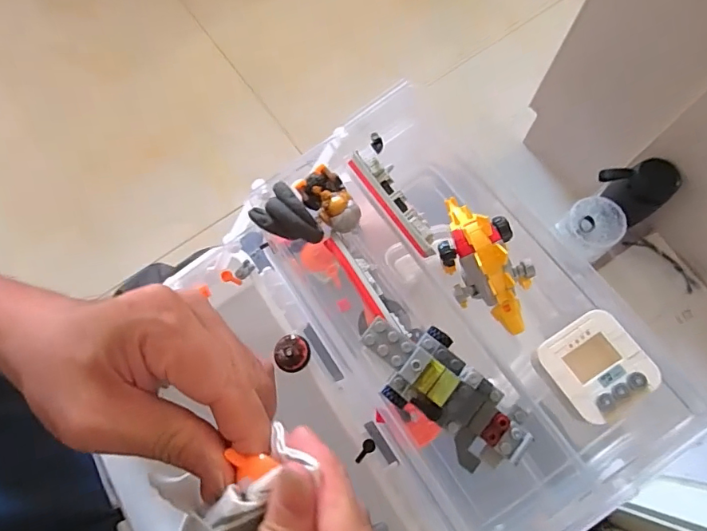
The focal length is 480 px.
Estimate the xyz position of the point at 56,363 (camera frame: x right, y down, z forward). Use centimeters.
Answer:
(-13.1, 4.3, 21.2)

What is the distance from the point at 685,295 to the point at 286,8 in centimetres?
136.3

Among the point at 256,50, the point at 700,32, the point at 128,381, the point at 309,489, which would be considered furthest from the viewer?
the point at 256,50

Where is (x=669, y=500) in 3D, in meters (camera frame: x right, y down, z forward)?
(0.400, 0.297, 0.607)

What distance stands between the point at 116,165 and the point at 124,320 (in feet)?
3.868

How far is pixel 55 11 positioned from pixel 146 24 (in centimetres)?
20.8

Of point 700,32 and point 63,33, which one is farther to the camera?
point 63,33

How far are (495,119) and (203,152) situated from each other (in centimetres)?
75.6

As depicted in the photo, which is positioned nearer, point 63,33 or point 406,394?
point 406,394

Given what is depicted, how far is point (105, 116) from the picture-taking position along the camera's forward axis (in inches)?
46.85

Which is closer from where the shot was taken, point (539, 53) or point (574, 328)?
point (574, 328)

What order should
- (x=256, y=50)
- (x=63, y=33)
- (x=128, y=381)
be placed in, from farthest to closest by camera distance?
(x=256, y=50)
(x=63, y=33)
(x=128, y=381)

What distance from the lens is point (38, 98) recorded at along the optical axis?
1143 millimetres

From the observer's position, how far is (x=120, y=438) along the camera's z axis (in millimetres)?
208

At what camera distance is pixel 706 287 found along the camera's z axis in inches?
29.58

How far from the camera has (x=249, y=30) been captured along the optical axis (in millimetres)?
1528

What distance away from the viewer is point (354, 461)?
0.911ft

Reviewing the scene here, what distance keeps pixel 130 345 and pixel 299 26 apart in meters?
1.589

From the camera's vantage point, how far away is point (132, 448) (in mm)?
211

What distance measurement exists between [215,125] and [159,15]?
0.286 metres

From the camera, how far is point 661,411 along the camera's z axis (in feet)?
2.300

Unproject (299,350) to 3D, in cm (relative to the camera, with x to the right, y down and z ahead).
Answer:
(-3.3, 5.3, 29.6)

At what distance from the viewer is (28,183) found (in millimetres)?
1179
